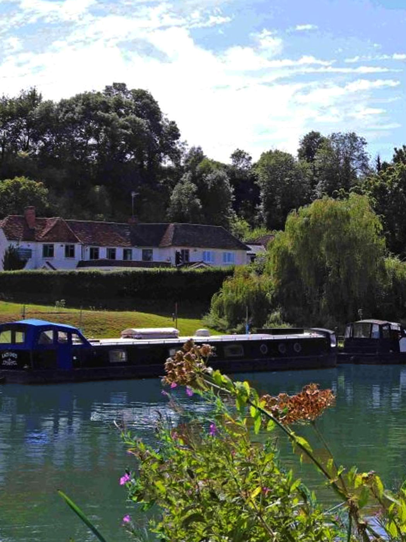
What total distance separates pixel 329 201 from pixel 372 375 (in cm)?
1400

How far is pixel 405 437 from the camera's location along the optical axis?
26.8m

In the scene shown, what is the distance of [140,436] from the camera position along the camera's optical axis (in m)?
26.1

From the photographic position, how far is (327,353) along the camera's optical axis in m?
51.2

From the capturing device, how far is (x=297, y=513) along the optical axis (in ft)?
18.9

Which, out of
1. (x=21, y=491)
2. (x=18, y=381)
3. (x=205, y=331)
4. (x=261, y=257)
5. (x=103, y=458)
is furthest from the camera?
(x=261, y=257)

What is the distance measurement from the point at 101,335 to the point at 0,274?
16.7 meters

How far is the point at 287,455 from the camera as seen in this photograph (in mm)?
22547

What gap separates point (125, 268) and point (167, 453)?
73.9 m

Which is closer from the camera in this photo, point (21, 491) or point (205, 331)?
point (21, 491)

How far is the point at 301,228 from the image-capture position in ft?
188

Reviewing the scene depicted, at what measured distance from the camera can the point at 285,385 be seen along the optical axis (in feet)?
140

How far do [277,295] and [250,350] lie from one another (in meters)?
10.4

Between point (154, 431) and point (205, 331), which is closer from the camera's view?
point (154, 431)

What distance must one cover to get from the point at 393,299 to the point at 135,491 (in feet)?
179

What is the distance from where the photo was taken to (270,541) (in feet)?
17.0

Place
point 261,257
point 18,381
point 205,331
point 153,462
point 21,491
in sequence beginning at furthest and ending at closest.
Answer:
point 261,257 > point 205,331 > point 18,381 > point 21,491 > point 153,462

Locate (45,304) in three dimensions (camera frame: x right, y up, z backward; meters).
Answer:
(-12.19, -2.56, -68.44)

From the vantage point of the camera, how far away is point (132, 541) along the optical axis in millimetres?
15477

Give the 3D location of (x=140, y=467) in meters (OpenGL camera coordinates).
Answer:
(-0.41, -1.29, -5.82)

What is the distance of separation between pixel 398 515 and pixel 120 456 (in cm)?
1879

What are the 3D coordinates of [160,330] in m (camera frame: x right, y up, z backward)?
(-2.42, -3.37, -50.16)
